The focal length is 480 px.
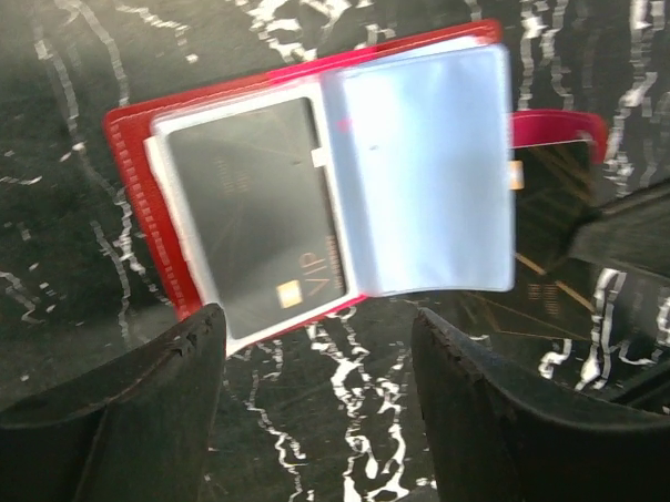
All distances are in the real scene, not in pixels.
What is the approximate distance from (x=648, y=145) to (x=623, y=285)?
8.8 centimetres

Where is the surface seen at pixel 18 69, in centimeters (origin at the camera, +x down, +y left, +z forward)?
(-5.5, 9.6, 14.2)

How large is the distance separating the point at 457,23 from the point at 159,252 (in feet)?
0.488

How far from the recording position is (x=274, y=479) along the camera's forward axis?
9.43 inches

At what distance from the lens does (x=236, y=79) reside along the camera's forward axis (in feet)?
0.554

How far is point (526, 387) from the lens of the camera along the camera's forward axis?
0.274 ft

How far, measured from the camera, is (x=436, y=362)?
117 mm

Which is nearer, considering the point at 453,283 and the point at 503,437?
the point at 503,437

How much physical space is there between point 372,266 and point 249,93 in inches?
3.32

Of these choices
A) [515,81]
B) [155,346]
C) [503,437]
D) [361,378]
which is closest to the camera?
[503,437]

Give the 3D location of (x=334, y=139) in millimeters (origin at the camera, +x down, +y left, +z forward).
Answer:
(-42, 0, 182)

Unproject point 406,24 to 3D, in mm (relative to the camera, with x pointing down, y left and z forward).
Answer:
(-88, -28, 187)

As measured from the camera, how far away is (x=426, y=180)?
179 mm

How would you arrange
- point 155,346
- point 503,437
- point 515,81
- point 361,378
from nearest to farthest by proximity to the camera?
point 503,437 < point 155,346 < point 515,81 < point 361,378

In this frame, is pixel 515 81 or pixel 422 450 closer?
pixel 515 81

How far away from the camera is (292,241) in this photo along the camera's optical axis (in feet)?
0.621

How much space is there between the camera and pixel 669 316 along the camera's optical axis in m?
0.337

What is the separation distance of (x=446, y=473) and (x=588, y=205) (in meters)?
0.109

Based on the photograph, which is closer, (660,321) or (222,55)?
(222,55)

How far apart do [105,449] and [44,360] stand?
0.131 meters

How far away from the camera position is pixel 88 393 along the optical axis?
0.078 meters

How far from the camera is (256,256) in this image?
0.185 m

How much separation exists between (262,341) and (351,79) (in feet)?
0.375
